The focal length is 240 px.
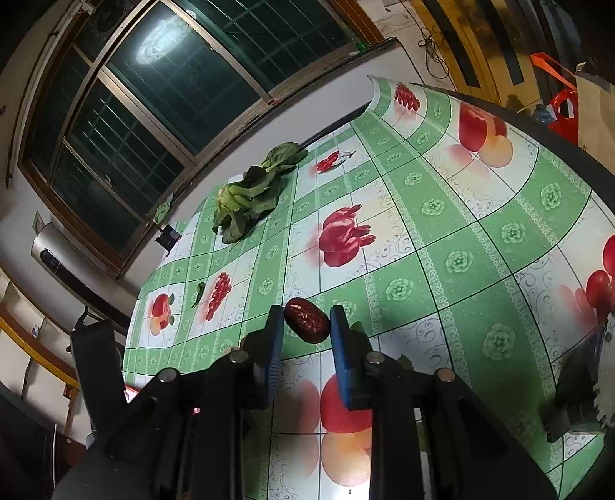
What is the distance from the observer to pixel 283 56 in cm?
98.8

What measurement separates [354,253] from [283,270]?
0.09m

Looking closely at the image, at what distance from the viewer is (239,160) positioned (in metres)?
1.19

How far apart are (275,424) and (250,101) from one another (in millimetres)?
1409

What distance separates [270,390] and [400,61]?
137.3cm

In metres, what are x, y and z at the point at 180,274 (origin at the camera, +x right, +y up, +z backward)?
(-0.252, -0.043, -0.432)

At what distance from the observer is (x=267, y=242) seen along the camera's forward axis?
341 mm

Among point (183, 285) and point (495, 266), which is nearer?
point (495, 266)

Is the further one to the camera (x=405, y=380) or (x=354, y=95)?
(x=354, y=95)

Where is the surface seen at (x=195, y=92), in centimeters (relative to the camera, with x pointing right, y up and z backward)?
(-64.9, 95.4, -105.8)

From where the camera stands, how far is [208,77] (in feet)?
3.31

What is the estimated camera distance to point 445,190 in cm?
19.0

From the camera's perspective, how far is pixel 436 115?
0.23m

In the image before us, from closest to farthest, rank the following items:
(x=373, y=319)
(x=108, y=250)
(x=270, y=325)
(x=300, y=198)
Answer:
(x=270, y=325) < (x=373, y=319) < (x=300, y=198) < (x=108, y=250)

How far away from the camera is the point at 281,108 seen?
102.6cm

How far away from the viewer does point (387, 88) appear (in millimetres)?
344

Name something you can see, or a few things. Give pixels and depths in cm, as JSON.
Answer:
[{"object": "wrinkled red date", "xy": [307, 321], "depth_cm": 11.3}]

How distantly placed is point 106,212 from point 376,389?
7.171 ft
